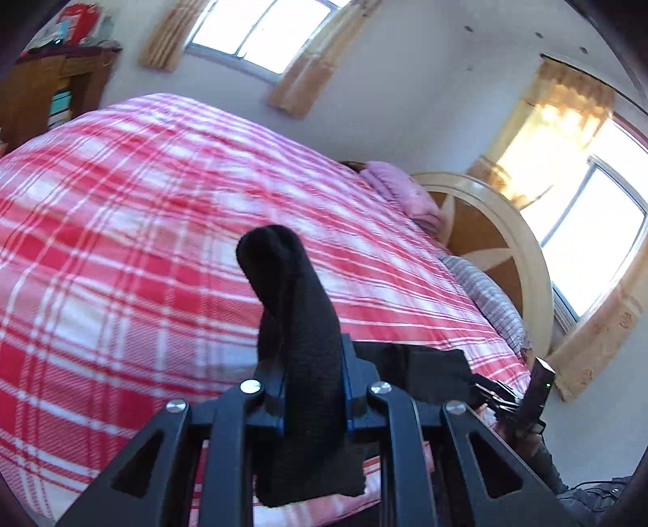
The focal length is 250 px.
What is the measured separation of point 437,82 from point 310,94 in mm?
1412

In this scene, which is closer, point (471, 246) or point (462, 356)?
point (462, 356)

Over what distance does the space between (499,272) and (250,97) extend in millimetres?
2280

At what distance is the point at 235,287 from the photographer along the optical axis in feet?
0.962

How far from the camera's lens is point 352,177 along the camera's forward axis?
1.345 m

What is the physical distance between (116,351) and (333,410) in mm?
185

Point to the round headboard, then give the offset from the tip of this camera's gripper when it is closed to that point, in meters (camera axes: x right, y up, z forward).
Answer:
[498, 251], offset (1.065, 0.181, 1.031)

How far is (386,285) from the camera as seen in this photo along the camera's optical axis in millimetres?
543

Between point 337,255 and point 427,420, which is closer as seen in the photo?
point 427,420

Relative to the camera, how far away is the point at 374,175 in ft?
5.027

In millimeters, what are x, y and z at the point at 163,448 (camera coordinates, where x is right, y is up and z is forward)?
(-44, -49, 48)

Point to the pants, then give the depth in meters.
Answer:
(299, 324), 0.107 meters

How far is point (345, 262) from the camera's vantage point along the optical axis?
20.37 inches

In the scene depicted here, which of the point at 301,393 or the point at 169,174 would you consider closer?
the point at 301,393

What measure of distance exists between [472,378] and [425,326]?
0.528ft

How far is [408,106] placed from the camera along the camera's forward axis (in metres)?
2.014

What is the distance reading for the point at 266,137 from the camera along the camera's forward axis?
3.328ft

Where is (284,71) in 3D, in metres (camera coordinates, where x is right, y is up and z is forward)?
(-0.271, 1.741, 1.561)

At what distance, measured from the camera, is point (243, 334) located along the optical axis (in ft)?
0.823
